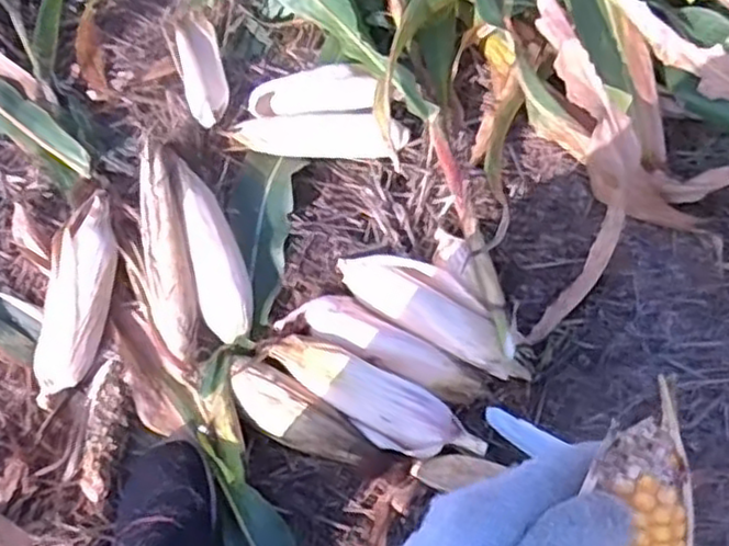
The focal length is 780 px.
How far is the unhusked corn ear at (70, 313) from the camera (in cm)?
89.4
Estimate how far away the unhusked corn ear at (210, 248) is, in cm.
93.0
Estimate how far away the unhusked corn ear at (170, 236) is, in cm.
90.4
